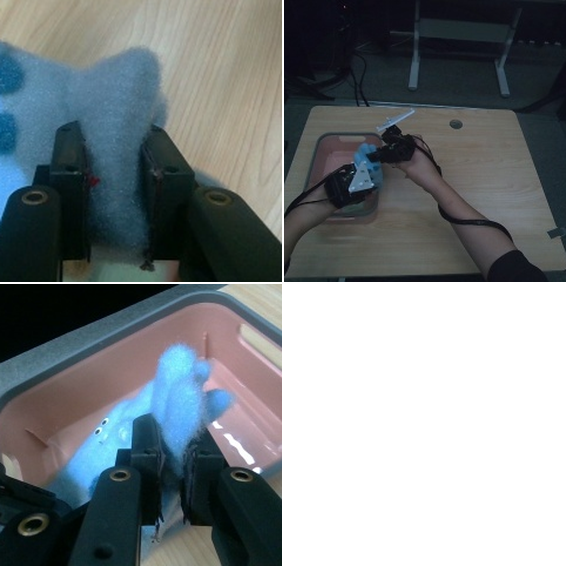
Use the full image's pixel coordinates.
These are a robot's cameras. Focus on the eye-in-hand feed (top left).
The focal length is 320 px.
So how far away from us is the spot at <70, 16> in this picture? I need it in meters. 0.292 meters.
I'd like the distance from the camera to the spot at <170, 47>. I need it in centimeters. 26.2 centimeters.
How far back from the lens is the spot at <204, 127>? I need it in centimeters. 23.6 centimeters.
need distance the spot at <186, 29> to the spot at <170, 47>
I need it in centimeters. 1.9 centimeters.
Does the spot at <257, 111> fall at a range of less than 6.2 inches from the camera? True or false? False.
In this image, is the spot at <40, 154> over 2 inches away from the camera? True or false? True.
